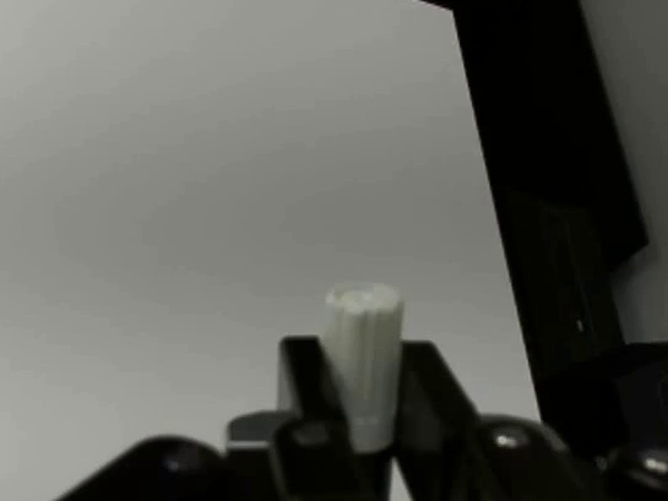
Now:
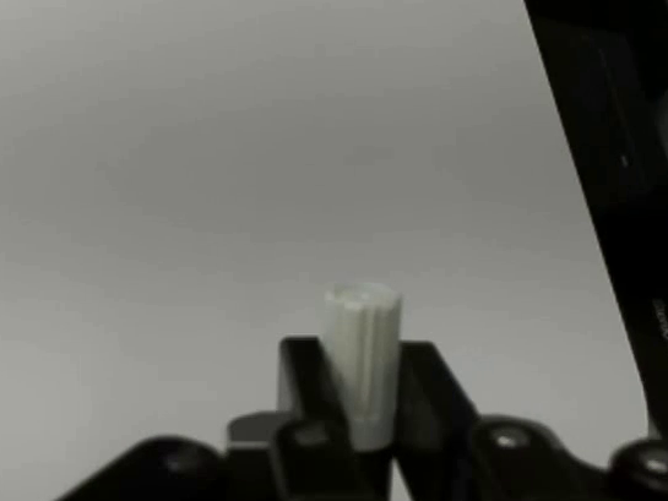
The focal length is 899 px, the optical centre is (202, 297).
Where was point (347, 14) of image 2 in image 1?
[328, 181]
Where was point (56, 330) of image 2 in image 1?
[42, 445]
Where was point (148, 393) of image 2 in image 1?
out of view
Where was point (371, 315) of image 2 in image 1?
moved
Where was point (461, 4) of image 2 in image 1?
[431, 179]
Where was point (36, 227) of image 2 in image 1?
[34, 352]
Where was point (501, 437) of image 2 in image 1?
on the gripper
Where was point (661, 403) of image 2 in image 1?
out of view
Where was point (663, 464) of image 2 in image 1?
on the gripper
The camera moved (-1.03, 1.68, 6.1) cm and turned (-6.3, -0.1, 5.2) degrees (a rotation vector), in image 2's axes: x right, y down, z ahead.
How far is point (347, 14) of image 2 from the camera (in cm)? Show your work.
Same point in image 1: (328, 181)
Lens distortion: small
With the camera's turn undone = (328, 181) rotated by (6.3, 0.1, -5.2) degrees = (316, 67)
Shift in y = 67 - 14 = 53 px
Pixels from centre = 67 - 297 = -230 px
Depth = (focal length * move down - pixels from centre * move ahead) / shift = (899 * 1.68 - (-230) * 6.1) / 53 = (1510.32 - (-1403)) / 53 = 2913.32 / 53 = 55.0 cm
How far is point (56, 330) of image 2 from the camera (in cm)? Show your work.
Same point in image 1: (42, 445)
Lens distortion: small
With the camera's turn undone = (42, 445) rotated by (6.3, 0.1, -5.2) degrees = (55, 359)
Shift in y = 359 - 330 = 29 px
Pixels from centre = 359 - 297 = 62 px
Depth = (focal length * move down - pixels from centre * move ahead) / shift = (899 * 1.68 - 62 * 6.1) / 29 = (1510.32 - 378.2) / 29 = 1132.12 / 29 = 39.0 cm
